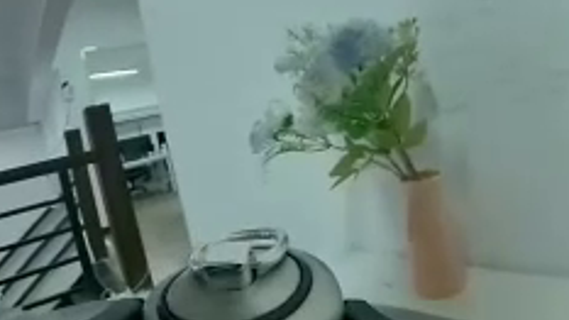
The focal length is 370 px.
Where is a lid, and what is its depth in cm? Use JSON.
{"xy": [240, 282], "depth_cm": 8.3}
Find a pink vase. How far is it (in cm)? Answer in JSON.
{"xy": [440, 274], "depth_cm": 34.1}
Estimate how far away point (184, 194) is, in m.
1.035
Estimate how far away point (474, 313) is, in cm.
29.6
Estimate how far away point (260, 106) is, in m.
0.661
